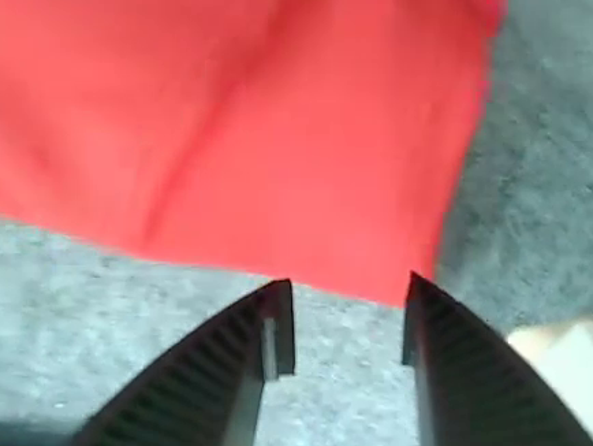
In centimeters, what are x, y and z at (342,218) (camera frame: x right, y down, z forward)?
(1.5, -0.2, 19.8)

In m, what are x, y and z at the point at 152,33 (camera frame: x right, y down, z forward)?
(-0.042, -0.055, 0.181)

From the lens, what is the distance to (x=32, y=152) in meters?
0.201

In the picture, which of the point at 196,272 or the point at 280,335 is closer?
the point at 280,335

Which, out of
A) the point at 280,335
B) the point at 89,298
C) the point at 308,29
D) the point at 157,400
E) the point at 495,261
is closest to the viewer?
the point at 157,400

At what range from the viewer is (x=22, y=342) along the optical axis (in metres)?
0.233

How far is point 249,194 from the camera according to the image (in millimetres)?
199

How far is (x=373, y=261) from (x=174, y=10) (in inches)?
3.92

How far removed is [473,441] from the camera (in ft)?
0.276

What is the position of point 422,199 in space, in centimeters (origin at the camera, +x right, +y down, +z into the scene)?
(4.0, -0.8, 19.4)

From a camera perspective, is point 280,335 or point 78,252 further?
point 78,252

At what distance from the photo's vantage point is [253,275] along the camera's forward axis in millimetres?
213

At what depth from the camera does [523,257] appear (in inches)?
7.78

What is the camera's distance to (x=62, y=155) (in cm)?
20.0

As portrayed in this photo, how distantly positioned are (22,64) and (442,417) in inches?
6.36

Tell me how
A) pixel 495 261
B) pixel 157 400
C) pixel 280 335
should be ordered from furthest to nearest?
pixel 495 261 > pixel 280 335 > pixel 157 400

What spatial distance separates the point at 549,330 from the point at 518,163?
5.7cm

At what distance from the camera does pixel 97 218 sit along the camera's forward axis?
0.685 feet

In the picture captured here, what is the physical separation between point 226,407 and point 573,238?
0.456 ft

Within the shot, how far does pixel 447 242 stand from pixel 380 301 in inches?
1.21

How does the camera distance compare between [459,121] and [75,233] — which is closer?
[459,121]

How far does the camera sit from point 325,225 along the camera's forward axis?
0.658 ft
